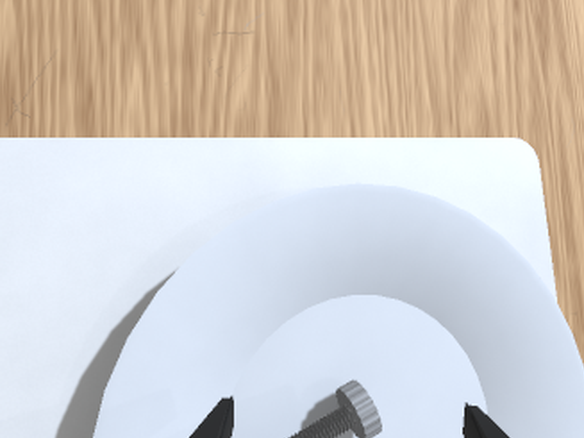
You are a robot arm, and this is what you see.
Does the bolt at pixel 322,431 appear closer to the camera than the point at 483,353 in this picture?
Yes
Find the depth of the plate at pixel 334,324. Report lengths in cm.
20.4 cm
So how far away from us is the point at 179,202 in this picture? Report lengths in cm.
19.6 cm
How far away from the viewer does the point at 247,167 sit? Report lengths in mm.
205 mm
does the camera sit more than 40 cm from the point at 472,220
No
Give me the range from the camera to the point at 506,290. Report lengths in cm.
21.7 cm
